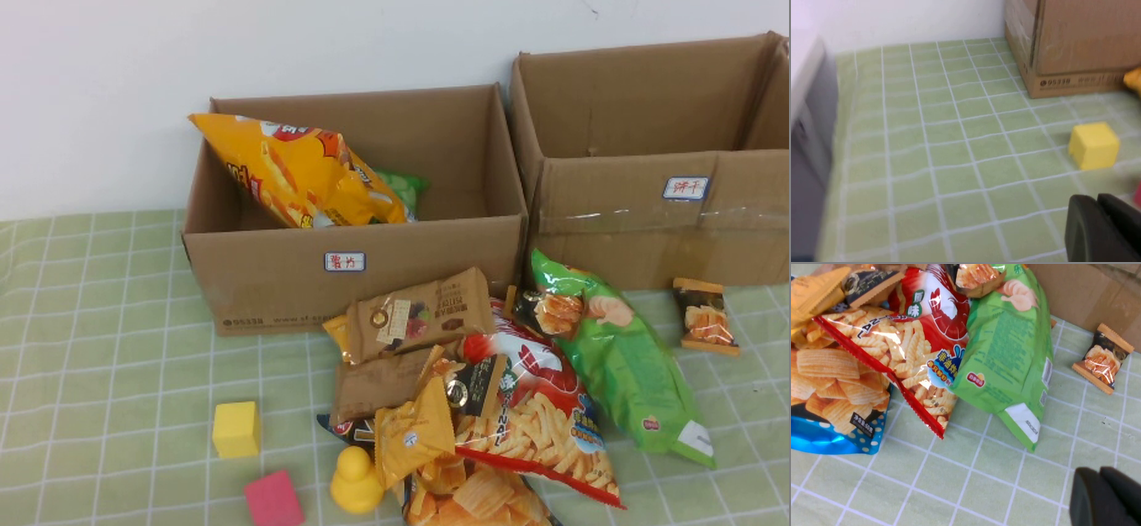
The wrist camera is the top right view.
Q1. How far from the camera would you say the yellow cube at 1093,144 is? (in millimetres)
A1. 348

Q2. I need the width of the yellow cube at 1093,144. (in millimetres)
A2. 58

